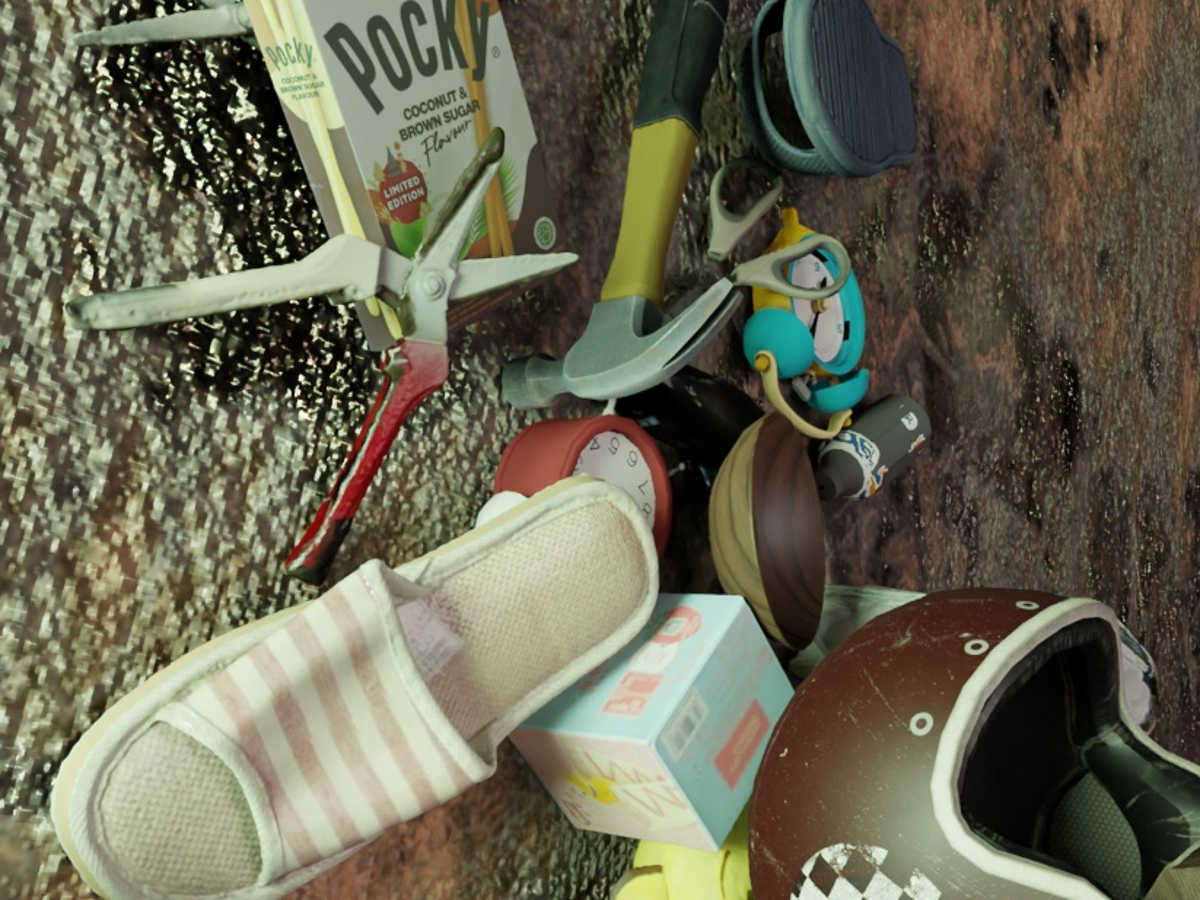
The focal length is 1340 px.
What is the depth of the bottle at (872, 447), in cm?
83.9
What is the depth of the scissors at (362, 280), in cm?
51.3
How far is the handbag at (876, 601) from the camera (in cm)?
79.4
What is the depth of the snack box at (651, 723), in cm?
64.0
